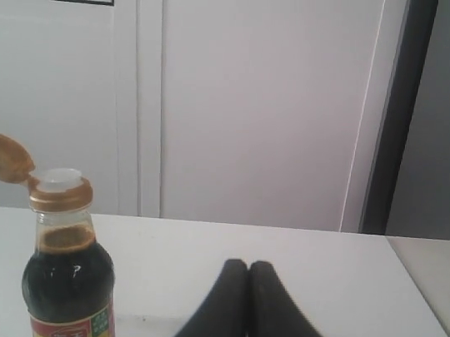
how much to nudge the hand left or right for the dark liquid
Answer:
128 mm left.
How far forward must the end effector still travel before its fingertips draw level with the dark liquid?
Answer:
159 mm.
